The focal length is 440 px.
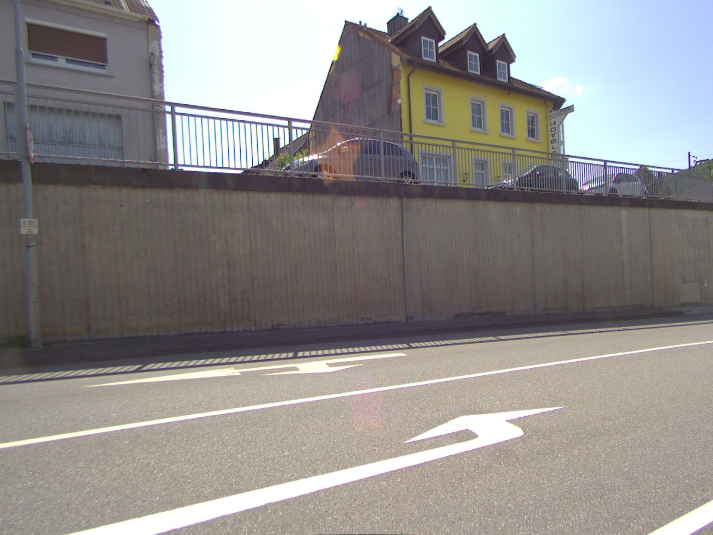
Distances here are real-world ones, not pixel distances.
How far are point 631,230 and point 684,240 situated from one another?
4.40 metres

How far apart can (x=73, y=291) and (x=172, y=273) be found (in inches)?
64.3

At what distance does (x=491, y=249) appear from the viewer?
1299 centimetres

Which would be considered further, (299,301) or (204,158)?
(299,301)

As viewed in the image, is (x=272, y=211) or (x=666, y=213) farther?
(x=666, y=213)

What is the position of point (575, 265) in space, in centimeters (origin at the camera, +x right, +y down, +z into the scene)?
(757, -7, 1501)

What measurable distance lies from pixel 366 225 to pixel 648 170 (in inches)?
534

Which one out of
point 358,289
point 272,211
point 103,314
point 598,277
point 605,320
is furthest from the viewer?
point 598,277

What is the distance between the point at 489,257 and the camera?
12936 millimetres

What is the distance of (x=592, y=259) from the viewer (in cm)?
1544

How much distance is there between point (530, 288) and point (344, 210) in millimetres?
6949

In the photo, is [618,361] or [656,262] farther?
[656,262]

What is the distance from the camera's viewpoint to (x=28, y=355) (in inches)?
264

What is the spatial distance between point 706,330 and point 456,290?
251 inches

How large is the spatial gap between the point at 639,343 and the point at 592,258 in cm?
723

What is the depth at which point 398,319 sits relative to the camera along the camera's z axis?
1128cm

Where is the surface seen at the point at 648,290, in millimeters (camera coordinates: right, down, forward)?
(11704, 868, 17273)

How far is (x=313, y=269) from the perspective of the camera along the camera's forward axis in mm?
10140

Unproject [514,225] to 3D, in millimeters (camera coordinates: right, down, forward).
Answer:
(4871, -1246, 13440)

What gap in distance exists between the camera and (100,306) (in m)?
8.08

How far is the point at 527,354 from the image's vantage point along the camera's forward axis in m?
7.67

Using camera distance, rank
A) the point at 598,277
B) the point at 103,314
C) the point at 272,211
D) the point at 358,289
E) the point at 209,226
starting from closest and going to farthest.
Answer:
the point at 103,314
the point at 209,226
the point at 272,211
the point at 358,289
the point at 598,277

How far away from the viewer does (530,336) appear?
967 centimetres
